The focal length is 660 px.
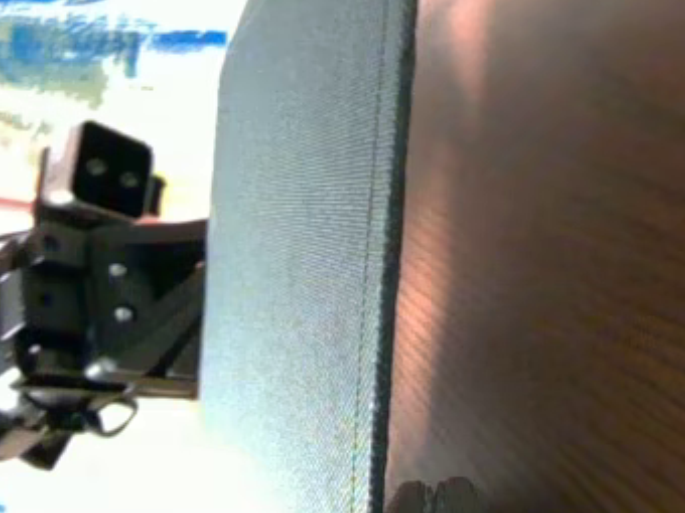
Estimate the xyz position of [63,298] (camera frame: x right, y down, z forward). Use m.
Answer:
(-0.116, 0.018, 0.291)

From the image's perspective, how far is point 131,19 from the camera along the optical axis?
1.06 meters

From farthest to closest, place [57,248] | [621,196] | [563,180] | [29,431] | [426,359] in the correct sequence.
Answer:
1. [29,431]
2. [57,248]
3. [426,359]
4. [563,180]
5. [621,196]

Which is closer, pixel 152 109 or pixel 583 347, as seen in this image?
pixel 583 347

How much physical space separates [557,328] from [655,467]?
5.4 cm

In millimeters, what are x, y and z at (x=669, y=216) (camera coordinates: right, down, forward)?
(83, -10, 157)

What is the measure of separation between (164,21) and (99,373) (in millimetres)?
907

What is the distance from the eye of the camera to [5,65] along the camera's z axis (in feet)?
3.46

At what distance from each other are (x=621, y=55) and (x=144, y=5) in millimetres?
1007

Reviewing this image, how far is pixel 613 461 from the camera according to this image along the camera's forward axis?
0.17 metres

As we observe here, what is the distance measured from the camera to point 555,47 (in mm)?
213

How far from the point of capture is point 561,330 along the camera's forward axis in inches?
7.58

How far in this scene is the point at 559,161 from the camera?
0.666 ft

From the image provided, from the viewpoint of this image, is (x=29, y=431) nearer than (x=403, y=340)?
No

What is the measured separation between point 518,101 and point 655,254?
90 mm

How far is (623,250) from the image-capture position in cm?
17.1

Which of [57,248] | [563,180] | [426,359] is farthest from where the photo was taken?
[57,248]

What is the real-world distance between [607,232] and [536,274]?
1.33 inches

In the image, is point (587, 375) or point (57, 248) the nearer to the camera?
point (587, 375)

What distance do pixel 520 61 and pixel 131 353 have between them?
192 mm

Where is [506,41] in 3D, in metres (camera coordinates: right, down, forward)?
(0.062, -0.081, 0.244)

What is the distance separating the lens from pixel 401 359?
29.6cm

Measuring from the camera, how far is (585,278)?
0.605ft
